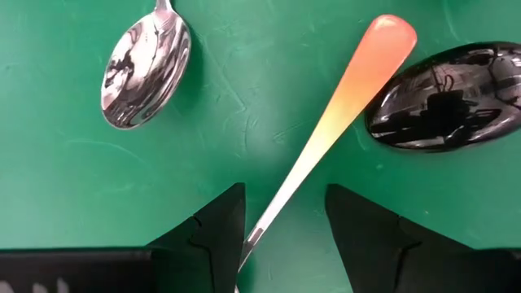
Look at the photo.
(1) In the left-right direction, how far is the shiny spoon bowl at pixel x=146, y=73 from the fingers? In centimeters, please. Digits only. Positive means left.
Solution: +5.1
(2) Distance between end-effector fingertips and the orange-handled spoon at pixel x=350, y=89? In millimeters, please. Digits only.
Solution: 48
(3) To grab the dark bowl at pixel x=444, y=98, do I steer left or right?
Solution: right
